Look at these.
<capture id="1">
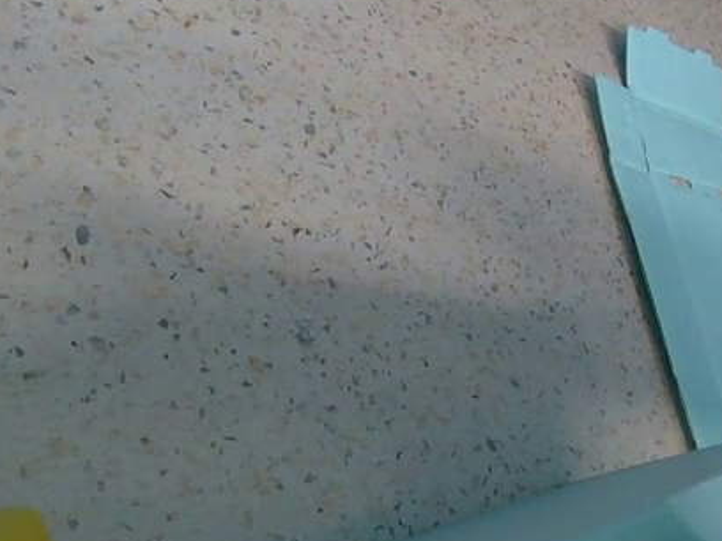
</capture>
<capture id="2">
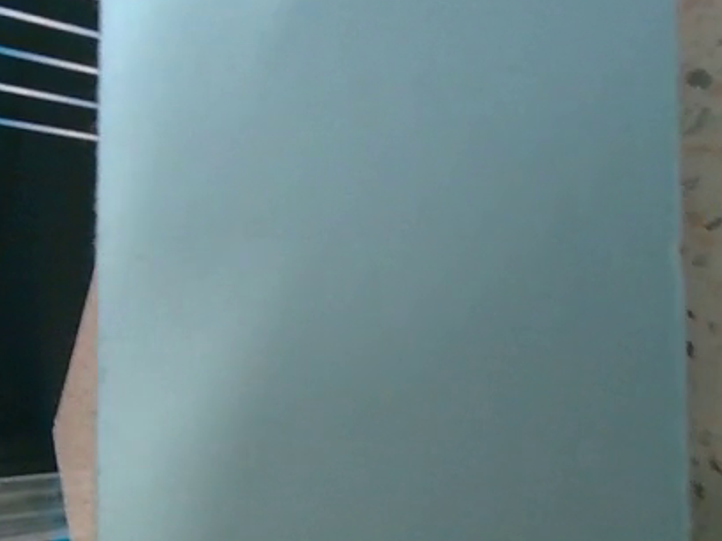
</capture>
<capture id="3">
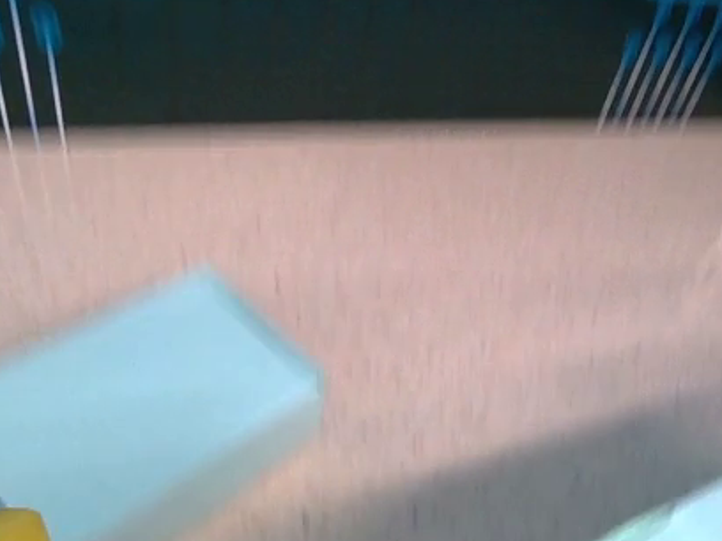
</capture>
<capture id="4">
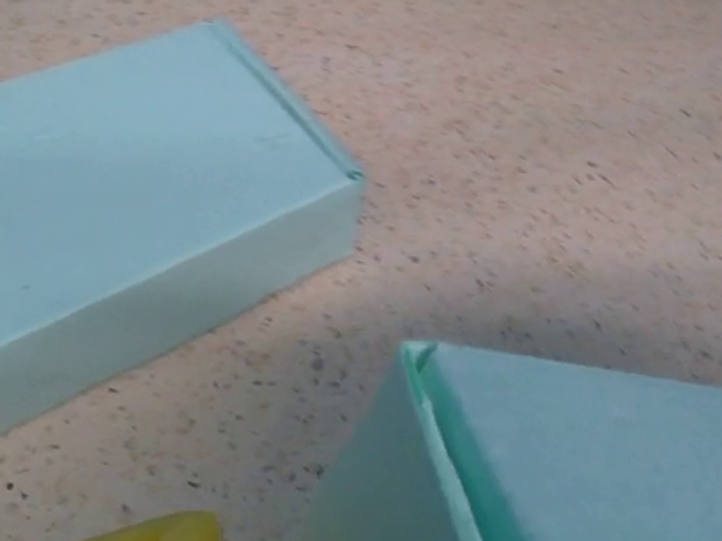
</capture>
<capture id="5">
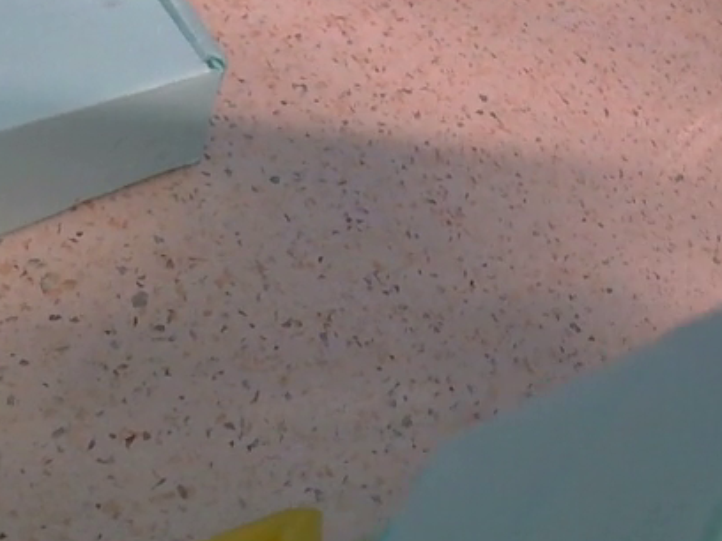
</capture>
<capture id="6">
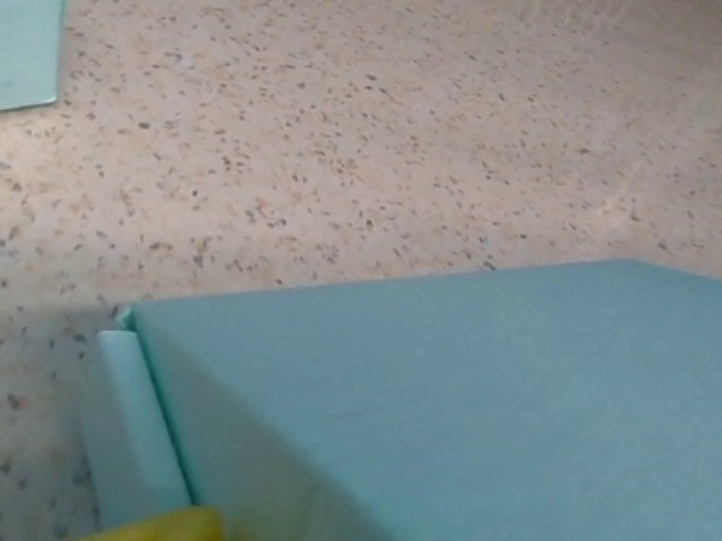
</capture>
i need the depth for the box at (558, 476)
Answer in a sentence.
The camera is separated from the box at (558, 476) by 0.077 m.

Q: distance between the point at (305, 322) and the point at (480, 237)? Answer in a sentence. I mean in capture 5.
The real-world distance between the point at (305, 322) and the point at (480, 237) is approximately 0.081 m.

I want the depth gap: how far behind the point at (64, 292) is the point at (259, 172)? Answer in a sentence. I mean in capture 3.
The depth offset of the point at (259, 172) relative to the point at (64, 292) is 0.127 m.

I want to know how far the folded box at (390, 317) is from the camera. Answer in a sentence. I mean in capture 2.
Looking through the camera, the folded box at (390, 317) is about 0.050 m away.

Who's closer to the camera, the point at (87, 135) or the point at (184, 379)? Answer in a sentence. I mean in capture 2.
Looking at the point at (87, 135) and the point at (184, 379), what sits nearer the lens is the point at (184, 379).

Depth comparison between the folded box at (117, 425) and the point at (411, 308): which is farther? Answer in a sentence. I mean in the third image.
Looking at the folded box at (117, 425) and the point at (411, 308), the one further back is the point at (411, 308).

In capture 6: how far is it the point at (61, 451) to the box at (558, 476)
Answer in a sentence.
The box at (558, 476) lies at a distance from the point at (61, 451) of about 0.107 m.

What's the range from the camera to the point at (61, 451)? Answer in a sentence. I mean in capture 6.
In camera coordinates, the point at (61, 451) has a depth of 0.141 m.

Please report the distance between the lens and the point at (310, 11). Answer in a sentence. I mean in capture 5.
The depth of the point at (310, 11) is 0.275 m.

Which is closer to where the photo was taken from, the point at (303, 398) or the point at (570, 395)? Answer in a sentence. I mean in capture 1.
Of the point at (303, 398) and the point at (570, 395), the one in front from the camera's view is the point at (303, 398).

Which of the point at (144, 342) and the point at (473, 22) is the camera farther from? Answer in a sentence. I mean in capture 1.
Of the point at (144, 342) and the point at (473, 22), the more distant from the viewpoint is the point at (473, 22).

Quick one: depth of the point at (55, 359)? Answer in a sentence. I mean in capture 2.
The point at (55, 359) is at a depth of 0.463 m.

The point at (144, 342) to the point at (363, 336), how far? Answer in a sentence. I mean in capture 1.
The real-world distance between the point at (144, 342) and the point at (363, 336) is approximately 0.066 m.

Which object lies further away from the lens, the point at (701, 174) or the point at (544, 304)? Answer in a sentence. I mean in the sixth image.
Ranking the point at (701, 174) and the point at (544, 304) by depth, the farther comes out as the point at (701, 174).

